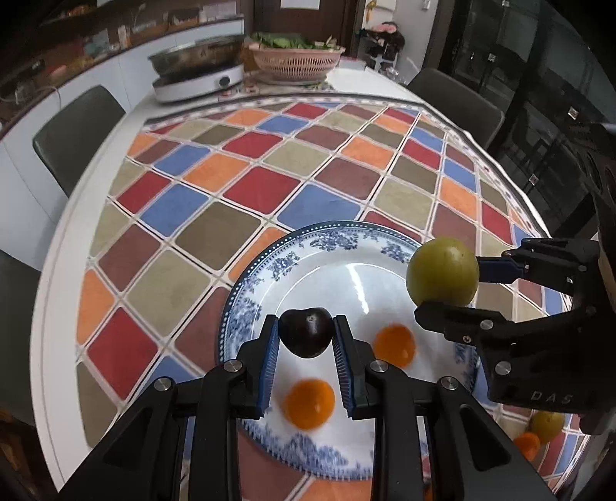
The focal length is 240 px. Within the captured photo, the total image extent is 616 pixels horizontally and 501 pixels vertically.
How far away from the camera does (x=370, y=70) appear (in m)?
0.685

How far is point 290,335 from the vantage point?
0.111 m

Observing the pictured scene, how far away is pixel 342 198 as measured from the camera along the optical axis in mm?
254

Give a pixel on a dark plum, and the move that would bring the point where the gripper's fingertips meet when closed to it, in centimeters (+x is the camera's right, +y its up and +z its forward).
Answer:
(305, 337), offset (0.0, -0.1, -2.1)

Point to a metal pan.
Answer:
(198, 55)

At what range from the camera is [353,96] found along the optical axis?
0.454 metres

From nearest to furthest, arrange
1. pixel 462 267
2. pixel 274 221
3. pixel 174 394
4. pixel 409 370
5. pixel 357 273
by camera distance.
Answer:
1. pixel 174 394
2. pixel 462 267
3. pixel 409 370
4. pixel 357 273
5. pixel 274 221

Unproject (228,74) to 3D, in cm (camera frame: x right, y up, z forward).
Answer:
(-17.7, 42.8, 39.4)

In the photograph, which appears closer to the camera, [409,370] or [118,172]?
[409,370]

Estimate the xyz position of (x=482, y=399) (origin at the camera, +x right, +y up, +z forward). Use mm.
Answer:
(164, -127, 144)

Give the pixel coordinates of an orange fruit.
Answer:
[526,445]

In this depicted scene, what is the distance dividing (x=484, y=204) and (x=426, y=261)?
11.26 inches

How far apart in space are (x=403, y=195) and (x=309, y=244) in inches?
5.88

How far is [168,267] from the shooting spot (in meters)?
0.198

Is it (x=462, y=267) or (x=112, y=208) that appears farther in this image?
(x=112, y=208)

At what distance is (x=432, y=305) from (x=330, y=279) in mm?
96

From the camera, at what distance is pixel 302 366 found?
6.27 inches

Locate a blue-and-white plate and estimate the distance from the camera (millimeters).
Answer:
(327, 246), 208 millimeters

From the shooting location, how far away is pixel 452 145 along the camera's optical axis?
37.8 centimetres

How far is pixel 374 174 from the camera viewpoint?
284 millimetres

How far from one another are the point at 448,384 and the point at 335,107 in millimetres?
485

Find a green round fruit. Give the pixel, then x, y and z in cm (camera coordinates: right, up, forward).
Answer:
[442,271], at (7.3, -0.5, 11.1)
